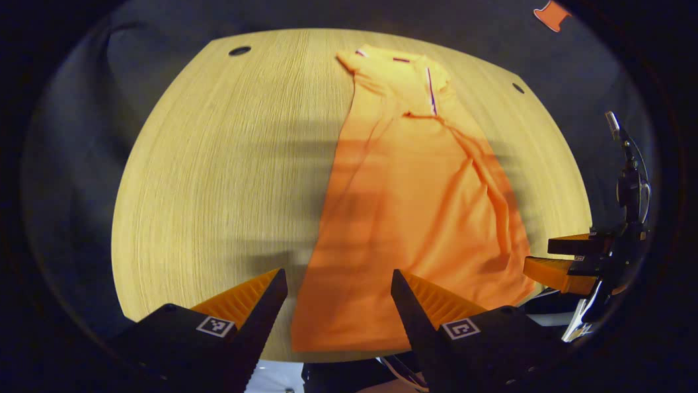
I want to know how far the bright orange polo shirt seen at (x=412, y=210) is from the camera. Roughly is fine. Spell it out.
Answer:
Two hundred fifty-two millimetres
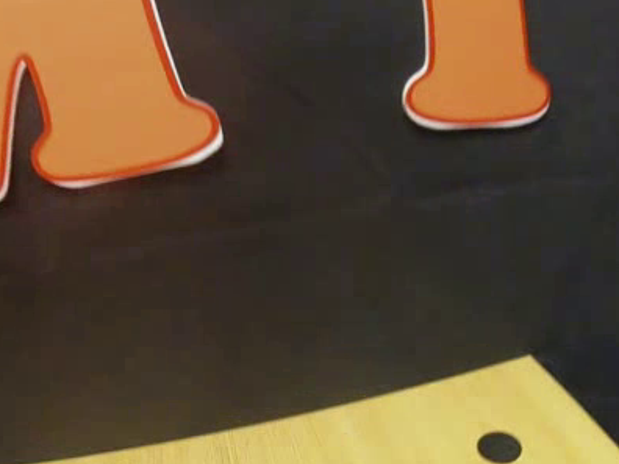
I want to know how far the spot at pixel (x=471, y=247) is from the camera. Roughly is fine. Spell it out.
Answer:
Five hundred five millimetres
